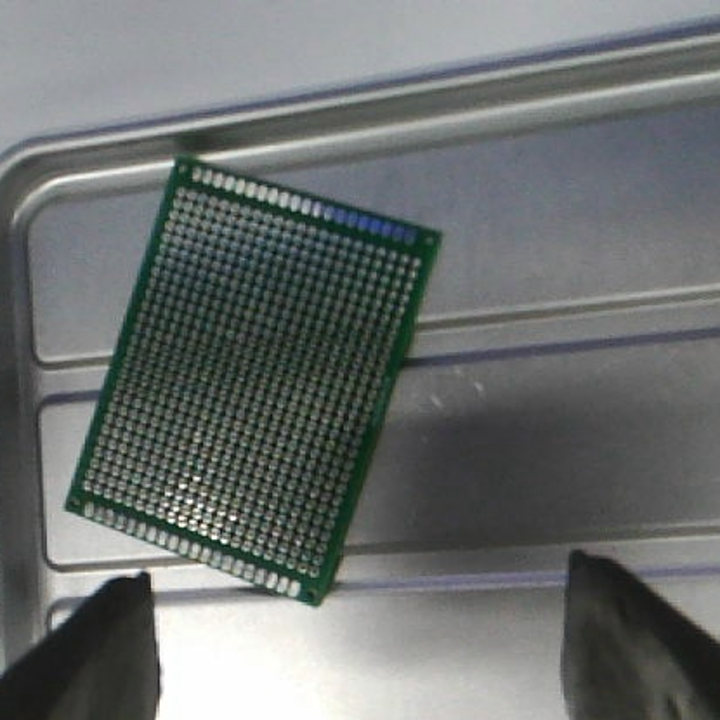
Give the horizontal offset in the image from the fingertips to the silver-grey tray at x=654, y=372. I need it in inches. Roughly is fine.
2 in to the right or so.
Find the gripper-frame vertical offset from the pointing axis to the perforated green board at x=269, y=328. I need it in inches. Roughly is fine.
Move the gripper 1 in up.
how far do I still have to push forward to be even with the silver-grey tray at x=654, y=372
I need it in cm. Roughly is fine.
Something like 5 cm.
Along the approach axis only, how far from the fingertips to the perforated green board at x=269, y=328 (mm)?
About 70 mm.
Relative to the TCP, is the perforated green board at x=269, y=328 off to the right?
nope
